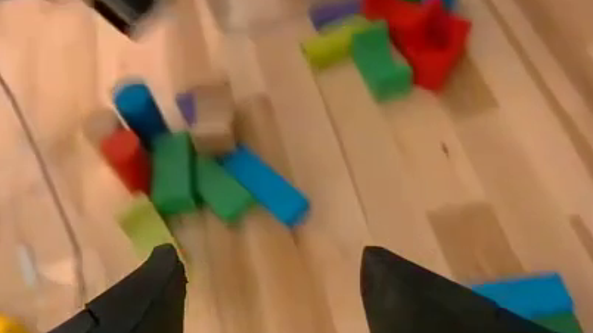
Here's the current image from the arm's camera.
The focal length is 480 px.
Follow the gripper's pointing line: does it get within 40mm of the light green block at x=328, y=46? Nope.
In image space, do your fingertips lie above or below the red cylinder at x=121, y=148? Below.
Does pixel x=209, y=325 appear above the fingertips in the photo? Nope.
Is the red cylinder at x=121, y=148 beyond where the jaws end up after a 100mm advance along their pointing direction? Yep.
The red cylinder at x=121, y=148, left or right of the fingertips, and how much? Left: 90mm.
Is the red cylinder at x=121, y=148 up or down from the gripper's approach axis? Down.
